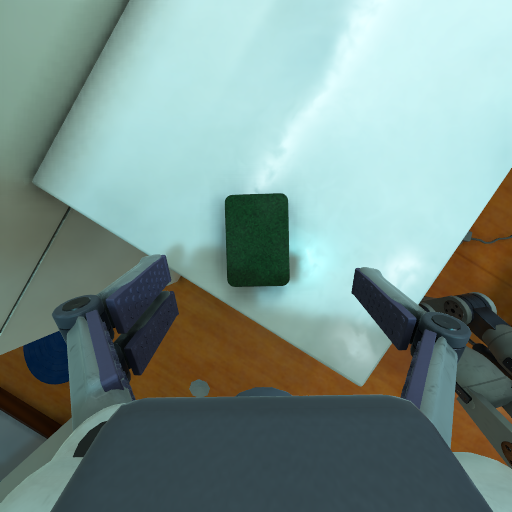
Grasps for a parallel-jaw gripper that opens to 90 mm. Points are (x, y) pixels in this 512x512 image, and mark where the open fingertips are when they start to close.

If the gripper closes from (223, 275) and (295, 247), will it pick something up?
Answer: Yes

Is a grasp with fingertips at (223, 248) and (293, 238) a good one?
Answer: Yes

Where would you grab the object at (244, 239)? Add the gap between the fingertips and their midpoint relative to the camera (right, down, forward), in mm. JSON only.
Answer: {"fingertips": [[220, 241], [296, 240]], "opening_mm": 86, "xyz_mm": [3, -17, 234]}

